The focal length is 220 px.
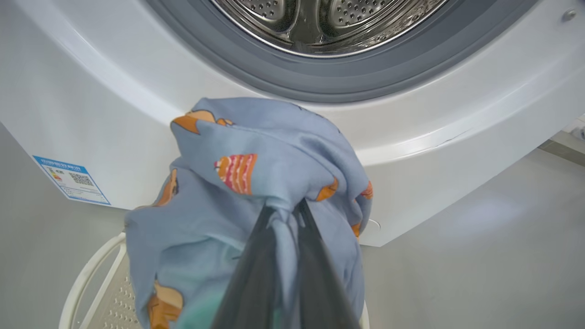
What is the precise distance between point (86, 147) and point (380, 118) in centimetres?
33.1

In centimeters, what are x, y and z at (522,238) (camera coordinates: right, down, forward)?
(68.1, 23.2, 62.7)

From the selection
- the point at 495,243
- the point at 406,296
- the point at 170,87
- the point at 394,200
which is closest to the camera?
the point at 170,87

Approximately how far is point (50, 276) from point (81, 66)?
1.142 feet

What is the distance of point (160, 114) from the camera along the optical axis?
8.77 inches

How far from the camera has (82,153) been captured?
0.26 m

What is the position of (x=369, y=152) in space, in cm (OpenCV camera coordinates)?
(9.2, -0.8, 26.2)

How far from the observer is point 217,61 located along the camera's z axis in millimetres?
193

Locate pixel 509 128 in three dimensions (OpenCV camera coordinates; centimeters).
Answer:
(21.7, -3.1, 21.4)

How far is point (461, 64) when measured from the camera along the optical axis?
0.614 feet

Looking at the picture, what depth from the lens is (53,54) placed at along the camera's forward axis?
0.17 metres

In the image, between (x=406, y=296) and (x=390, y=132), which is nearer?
(x=390, y=132)

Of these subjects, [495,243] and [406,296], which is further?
[495,243]

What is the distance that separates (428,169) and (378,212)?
11.6 cm

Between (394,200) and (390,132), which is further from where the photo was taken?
(394,200)

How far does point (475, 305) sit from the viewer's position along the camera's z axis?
45.8cm

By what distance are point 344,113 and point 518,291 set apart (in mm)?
674

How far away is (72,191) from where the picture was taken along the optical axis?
32.6 centimetres

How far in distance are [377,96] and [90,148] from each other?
0.32 meters

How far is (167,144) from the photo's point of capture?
0.801 ft

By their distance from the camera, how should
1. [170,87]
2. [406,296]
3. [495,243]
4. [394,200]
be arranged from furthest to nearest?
[495,243], [406,296], [394,200], [170,87]

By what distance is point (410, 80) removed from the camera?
0.20 meters

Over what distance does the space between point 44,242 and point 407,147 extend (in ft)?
1.83
